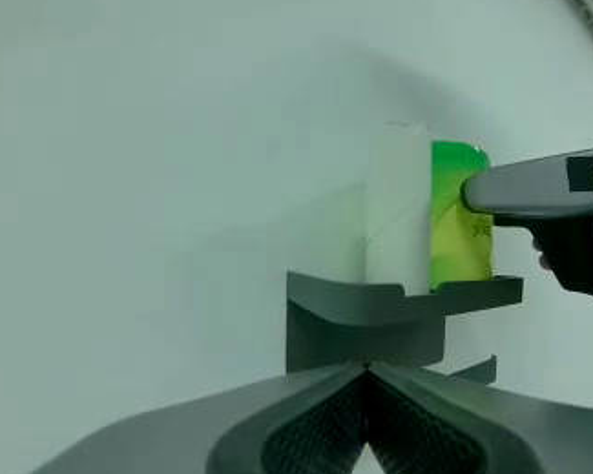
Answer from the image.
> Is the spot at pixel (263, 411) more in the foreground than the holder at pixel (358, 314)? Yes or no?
Yes.
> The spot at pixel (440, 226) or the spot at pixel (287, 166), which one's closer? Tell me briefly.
The spot at pixel (440, 226), by the look of it.
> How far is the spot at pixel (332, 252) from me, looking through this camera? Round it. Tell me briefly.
Depth: 22 cm.
